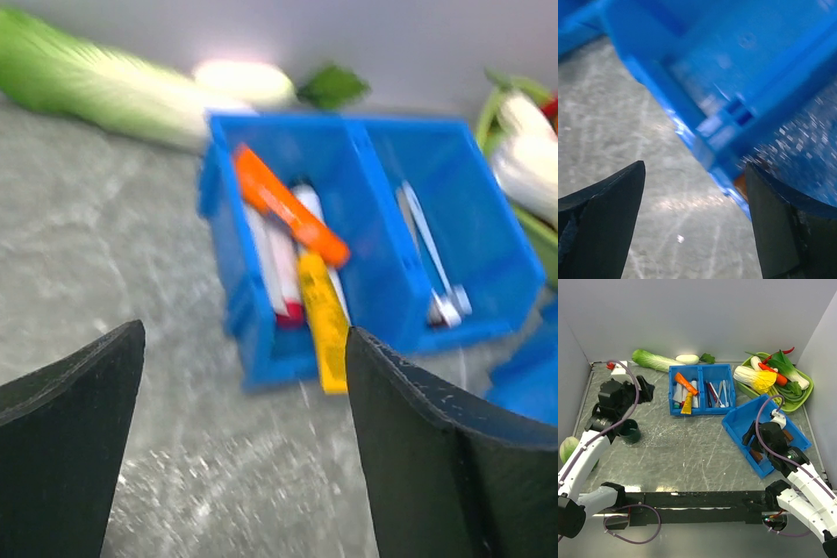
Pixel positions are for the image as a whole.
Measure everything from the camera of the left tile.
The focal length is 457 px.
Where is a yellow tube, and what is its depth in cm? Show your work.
Location: (324, 323)
Edges: (309, 326), (347, 318)
Size in the image = sqrt((347 - 309)^2 + (326 - 318)^2) = 39 px
Actual size: about 3.5 cm
Depth = focal length * actual size / size in the image = 457 * 3.5 / 39 = 41.0 cm
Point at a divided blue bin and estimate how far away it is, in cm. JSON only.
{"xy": [265, 337], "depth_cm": 35.1}
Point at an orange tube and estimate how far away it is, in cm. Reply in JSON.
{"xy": [292, 205], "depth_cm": 45.6}
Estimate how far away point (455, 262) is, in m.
0.54
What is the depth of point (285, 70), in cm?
58.9
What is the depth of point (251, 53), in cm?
55.8
